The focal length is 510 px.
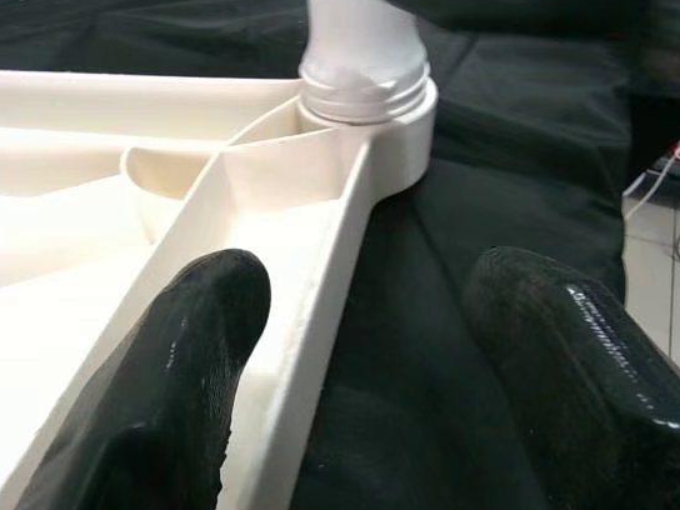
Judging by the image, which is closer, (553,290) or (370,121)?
(553,290)

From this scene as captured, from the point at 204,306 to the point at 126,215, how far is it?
0.123m

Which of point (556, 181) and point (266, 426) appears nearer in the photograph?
point (266, 426)

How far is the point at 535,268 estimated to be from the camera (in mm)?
82

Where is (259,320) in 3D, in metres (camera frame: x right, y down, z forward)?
(-0.015, 0.013, 0.096)

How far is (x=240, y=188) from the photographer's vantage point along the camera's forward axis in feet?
0.622

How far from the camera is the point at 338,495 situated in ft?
0.413

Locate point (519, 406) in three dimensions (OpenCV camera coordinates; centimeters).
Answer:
(2.8, 2.4, 8.2)

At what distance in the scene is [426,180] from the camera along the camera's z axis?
0.216m

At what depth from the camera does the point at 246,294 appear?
91 mm

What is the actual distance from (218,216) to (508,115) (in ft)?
0.454

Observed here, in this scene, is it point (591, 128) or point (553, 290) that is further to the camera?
point (591, 128)

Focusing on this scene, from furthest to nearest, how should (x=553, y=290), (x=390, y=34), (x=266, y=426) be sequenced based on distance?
(x=390, y=34) → (x=266, y=426) → (x=553, y=290)

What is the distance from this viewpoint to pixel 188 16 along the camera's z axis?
337 millimetres

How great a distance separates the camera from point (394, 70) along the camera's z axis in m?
0.174

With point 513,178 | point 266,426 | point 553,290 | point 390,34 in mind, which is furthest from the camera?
point 513,178

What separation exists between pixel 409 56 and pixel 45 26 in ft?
0.949

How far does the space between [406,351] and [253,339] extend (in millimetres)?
73

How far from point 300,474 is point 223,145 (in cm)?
12.3

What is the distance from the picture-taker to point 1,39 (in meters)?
0.321

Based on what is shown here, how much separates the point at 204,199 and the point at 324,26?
7.2 cm

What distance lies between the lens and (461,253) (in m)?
0.185

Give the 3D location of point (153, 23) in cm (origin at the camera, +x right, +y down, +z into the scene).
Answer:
(-12.6, -15.6, 33.3)
